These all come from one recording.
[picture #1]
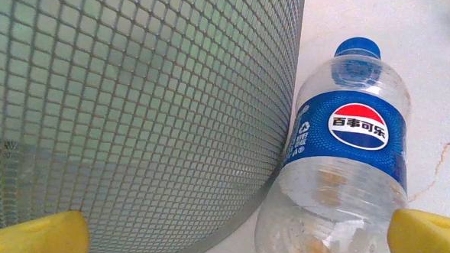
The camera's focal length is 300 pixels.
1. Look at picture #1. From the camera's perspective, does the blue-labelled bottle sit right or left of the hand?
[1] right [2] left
1
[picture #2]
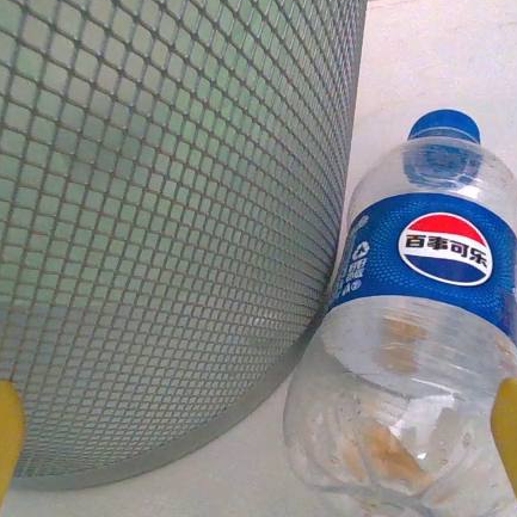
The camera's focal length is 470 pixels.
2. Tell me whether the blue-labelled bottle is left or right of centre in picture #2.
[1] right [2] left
1
